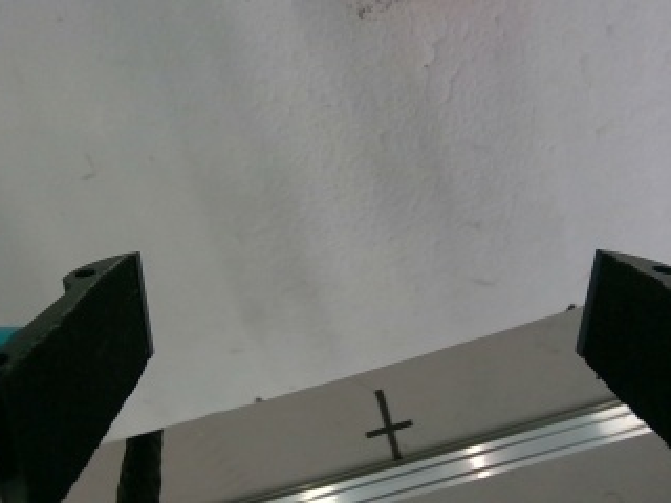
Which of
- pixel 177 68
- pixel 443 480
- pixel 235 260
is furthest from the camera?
pixel 443 480

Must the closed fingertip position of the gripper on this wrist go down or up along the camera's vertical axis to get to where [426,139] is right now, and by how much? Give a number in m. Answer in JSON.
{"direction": "up", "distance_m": 0.044}

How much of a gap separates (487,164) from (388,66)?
47 mm

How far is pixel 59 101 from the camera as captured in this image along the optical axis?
0.137 metres

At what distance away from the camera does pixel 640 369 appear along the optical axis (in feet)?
0.278

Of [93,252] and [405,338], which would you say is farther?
[405,338]

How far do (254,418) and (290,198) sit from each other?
0.670 m

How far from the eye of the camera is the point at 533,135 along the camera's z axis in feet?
0.513

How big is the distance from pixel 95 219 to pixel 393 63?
0.362 ft

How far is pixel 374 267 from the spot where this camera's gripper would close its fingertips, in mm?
54

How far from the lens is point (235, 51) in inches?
5.45

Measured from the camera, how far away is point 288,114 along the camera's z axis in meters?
0.146

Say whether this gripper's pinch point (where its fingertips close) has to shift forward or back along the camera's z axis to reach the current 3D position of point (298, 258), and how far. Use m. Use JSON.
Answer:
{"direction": "forward", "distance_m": 0.049}

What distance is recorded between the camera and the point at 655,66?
6.04 inches

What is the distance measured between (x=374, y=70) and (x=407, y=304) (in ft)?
0.273

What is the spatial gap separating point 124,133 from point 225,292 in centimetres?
6.3

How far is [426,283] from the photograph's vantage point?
0.556ft

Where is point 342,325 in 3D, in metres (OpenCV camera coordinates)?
(0.003, 0.028, 0.171)

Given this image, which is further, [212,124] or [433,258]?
[433,258]

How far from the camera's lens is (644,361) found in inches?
3.29

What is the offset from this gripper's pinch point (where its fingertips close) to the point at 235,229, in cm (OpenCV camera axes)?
(-3.8, -1.4, 4.3)

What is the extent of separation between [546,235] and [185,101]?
13.3cm

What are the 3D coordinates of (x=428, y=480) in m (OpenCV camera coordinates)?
(0.163, 0.402, 0.804)

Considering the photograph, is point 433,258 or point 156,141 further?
point 433,258

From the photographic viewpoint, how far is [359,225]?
0.160m

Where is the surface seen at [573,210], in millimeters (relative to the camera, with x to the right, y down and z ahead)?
(85, -15, 167)

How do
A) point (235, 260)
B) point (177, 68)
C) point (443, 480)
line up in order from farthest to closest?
point (443, 480) > point (235, 260) > point (177, 68)
